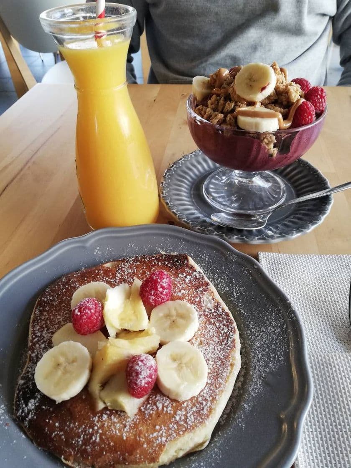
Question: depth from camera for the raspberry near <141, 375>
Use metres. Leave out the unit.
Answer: 0.302

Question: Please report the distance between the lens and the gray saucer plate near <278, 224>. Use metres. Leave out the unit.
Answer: 0.441

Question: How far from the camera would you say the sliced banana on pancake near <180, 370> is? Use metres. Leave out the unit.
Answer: 0.319

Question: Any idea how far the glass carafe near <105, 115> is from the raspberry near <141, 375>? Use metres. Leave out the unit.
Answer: 0.181

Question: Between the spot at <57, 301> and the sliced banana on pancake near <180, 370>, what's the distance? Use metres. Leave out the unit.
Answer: 0.096

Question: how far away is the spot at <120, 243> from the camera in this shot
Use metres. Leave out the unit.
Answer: 0.404

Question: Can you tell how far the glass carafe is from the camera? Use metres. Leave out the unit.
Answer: 0.384

